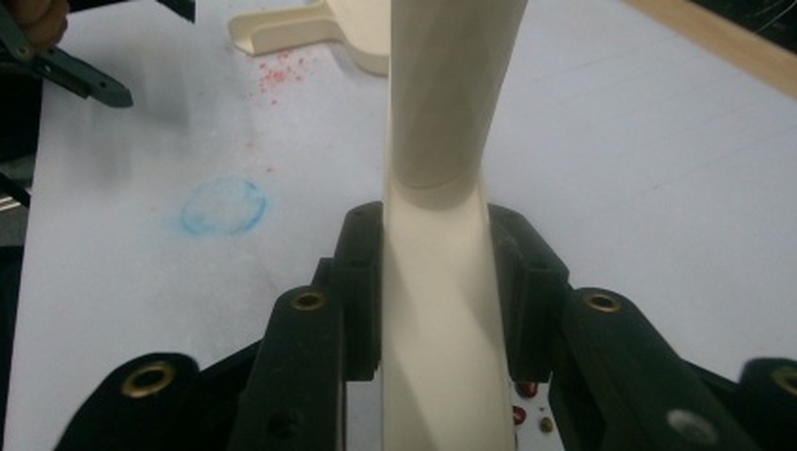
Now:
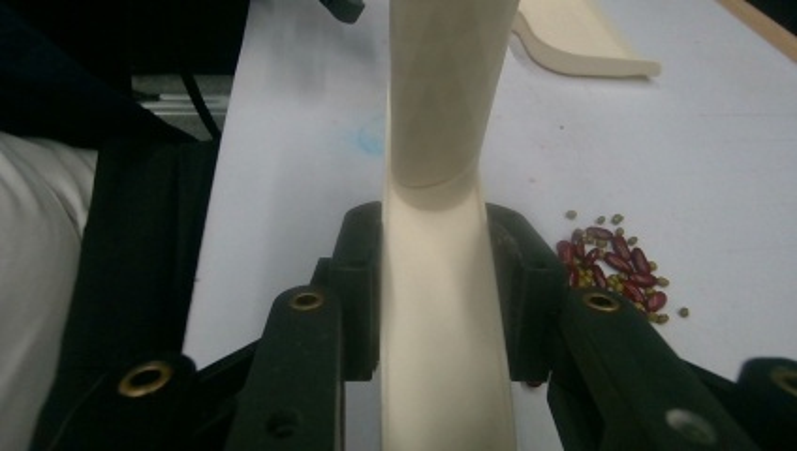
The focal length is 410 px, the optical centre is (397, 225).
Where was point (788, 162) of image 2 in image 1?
[619, 108]
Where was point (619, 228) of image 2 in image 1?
hidden
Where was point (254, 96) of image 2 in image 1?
[57, 205]
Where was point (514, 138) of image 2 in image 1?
[348, 166]
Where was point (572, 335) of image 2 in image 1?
on the gripper
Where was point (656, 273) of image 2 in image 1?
hidden
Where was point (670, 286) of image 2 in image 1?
hidden
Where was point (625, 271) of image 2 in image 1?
hidden
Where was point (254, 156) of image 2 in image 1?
[62, 281]
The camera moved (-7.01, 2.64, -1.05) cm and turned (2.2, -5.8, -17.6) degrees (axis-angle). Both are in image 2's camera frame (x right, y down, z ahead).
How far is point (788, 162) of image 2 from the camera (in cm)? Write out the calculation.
In image 1: (619, 108)
Lens distortion: small
Without the rotation = (619, 108) rotated by (-2.2, 5.8, 17.6) degrees = (698, 201)
Shift in x = 698 − 788 = -90 px
Pixels from centre = 698 − 397 = 301 px
Depth = (focal length × move right − pixels from centre × move ahead) / shift = (410 × (-7.01) − 301 × (-1.05)) / (-90) = (-2874.1 − (-316.05)) / (-90) = -2558.05 / (-90) = 28.4 cm
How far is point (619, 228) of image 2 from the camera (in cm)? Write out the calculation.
In image 1: hidden, so can't triangulate
Estimated depth ≈ 22.4 cm
